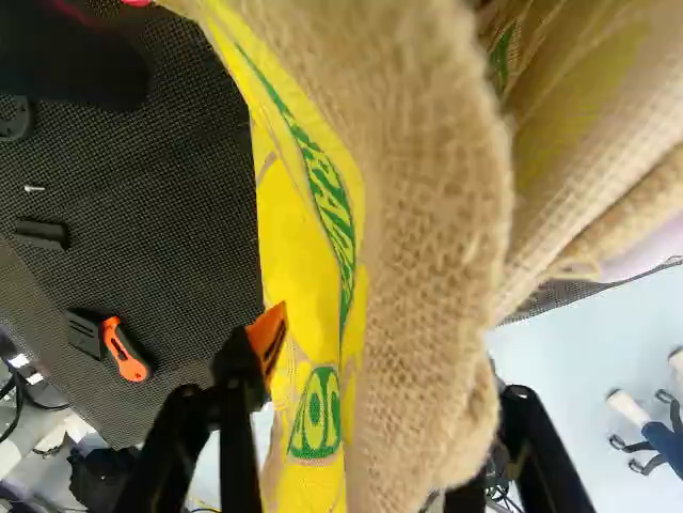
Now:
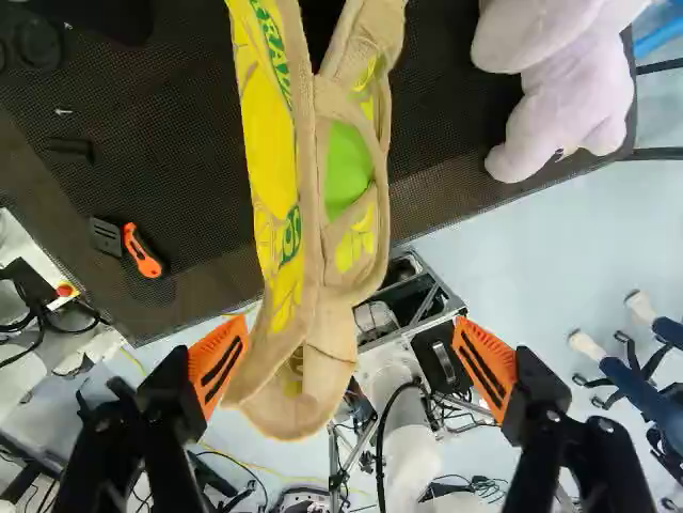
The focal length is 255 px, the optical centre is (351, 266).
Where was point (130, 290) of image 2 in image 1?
[110, 390]
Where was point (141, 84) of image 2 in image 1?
[131, 159]
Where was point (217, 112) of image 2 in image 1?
[226, 193]
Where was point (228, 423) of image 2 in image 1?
hidden
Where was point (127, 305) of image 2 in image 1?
[106, 406]
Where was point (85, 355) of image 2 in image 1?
[66, 433]
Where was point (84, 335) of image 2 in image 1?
[66, 410]
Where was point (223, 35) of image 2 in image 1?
[238, 101]
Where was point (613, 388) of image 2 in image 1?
[653, 453]
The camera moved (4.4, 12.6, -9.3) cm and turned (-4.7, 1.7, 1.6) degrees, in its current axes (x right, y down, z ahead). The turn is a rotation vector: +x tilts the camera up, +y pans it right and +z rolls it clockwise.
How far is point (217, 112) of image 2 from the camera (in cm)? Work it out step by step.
Same point in image 1: (226, 193)
Lens distortion: small
Corrected for the turn = (226, 193) rotated by (4.7, -1.7, -1.6) degrees = (211, 172)
Shift in y = 172 - 112 = 60 px
Pixels from centre = 172 - 266 = -94 px
Depth = (focal length * move down - pixels from centre * move ahead) / shift = (255 * 12.6 - (-94) * (-9.3)) / 60 = (3213 - 874.2) / 60 = 2338.8 / 60 = 39.0 cm
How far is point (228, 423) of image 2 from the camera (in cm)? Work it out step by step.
Same point in image 1: hidden, so can't triangulate
Depth by eye ~ 160.1 cm
